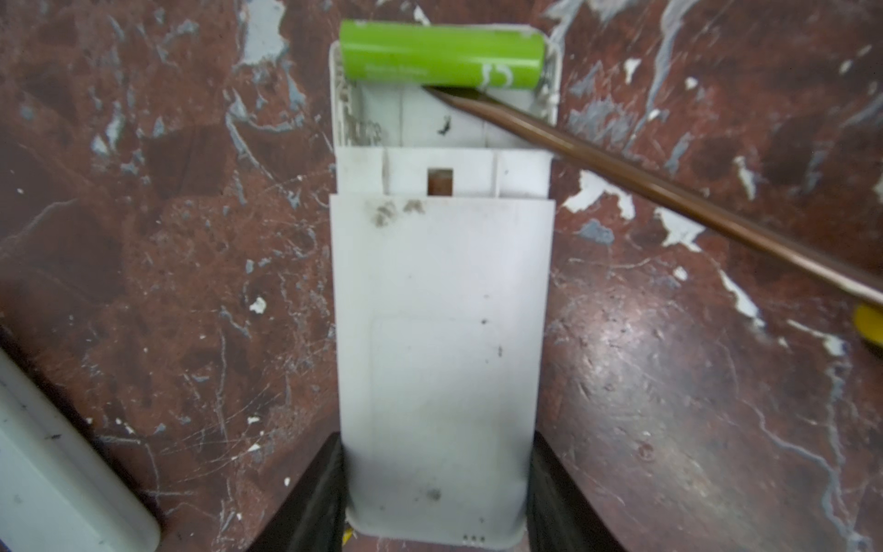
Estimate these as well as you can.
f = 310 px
**If I want the fingers aimed exactly at the white remote at pixel (439,335), how do I shift them without going forward? Give it in inches.**
Right by 0.0 inches / up by 1.7 inches

